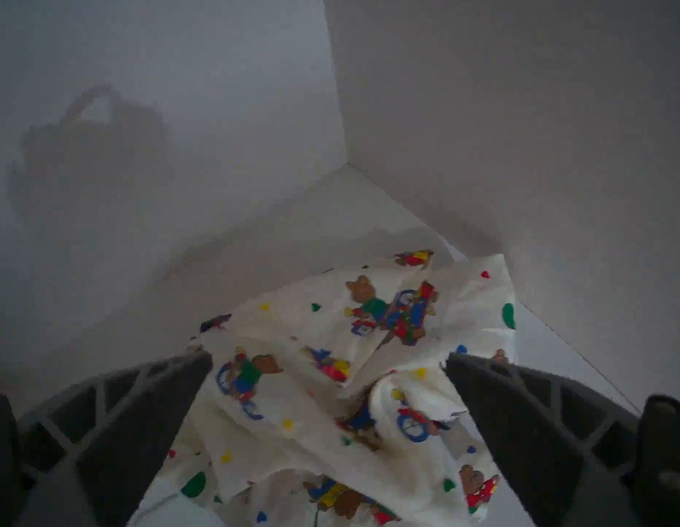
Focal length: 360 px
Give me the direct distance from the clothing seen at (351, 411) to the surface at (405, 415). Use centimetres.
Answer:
approx 3.9 centimetres
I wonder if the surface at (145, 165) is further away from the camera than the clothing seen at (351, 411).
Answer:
yes
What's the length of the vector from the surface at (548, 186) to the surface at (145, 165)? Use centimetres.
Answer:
Roughly 37.4 centimetres in a straight line.
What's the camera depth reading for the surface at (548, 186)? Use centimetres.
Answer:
Around 26.5 centimetres.
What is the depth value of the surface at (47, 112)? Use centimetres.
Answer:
About 25.7 centimetres.
